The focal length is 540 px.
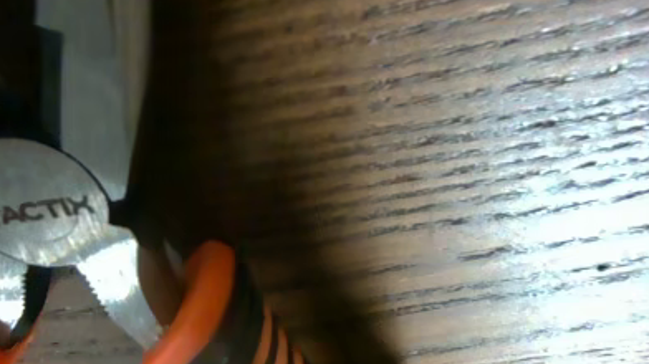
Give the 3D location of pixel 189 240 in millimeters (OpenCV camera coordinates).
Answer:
(-19, 8, 74)

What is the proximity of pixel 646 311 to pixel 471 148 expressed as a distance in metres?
0.043

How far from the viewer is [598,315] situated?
0.083m

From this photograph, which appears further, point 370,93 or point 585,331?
point 585,331

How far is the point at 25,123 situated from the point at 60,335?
4.2 cm

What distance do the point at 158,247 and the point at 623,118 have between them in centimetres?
5.8

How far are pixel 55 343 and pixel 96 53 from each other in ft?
0.182

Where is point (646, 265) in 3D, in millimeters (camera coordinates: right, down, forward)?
(47, 12, 78)

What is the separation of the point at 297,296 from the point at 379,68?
0.121 ft

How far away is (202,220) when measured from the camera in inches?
2.86

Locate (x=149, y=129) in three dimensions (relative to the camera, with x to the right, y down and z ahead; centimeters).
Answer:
(-2.1, -0.6, 6.5)

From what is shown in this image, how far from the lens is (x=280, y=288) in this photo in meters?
0.079

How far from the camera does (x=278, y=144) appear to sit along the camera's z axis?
6.7 cm

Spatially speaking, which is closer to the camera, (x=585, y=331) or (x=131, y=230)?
(x=131, y=230)

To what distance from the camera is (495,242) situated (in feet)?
0.247

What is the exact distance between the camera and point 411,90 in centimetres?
6.4

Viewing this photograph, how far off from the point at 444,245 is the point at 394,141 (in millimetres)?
18

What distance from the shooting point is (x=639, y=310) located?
0.083 metres

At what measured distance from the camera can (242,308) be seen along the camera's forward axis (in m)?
0.066

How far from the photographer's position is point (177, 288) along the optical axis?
0.066 metres
